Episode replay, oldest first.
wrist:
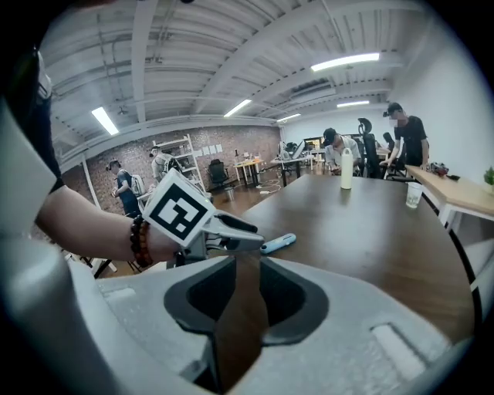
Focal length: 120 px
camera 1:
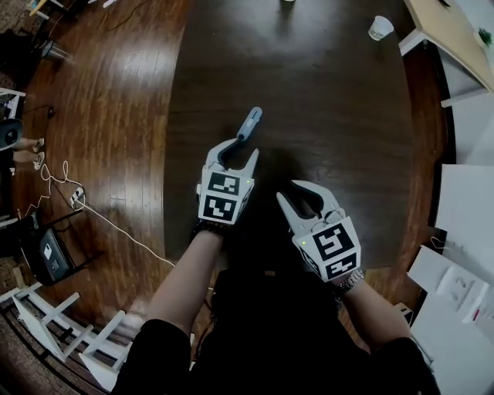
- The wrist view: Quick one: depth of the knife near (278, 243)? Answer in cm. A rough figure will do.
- Around 29 cm.
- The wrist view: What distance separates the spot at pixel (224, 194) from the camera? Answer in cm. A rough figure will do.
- 364 cm or so.
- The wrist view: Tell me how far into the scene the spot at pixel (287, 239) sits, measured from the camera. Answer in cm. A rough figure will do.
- The camera is 30 cm from the spot at pixel (287, 239).
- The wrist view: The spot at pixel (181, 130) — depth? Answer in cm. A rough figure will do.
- Looks like 310 cm.
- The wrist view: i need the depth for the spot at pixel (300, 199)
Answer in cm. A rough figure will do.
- It's 54 cm away.
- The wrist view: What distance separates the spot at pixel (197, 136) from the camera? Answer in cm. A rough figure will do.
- It's about 346 cm away.
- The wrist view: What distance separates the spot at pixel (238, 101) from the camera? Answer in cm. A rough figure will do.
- Roughly 318 cm from the viewpoint.
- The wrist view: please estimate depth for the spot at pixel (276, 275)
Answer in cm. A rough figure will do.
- Depth: 8 cm.
